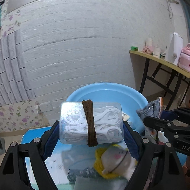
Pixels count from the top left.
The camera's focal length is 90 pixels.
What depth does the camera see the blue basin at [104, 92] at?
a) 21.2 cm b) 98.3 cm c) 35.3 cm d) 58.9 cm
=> c)
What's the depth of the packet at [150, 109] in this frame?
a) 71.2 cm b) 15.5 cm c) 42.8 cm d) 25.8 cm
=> b)
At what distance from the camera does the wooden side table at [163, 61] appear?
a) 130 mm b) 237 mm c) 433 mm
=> c)
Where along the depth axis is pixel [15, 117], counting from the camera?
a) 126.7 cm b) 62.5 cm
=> b)
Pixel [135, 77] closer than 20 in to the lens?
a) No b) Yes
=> a)
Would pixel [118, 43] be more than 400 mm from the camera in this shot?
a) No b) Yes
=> b)
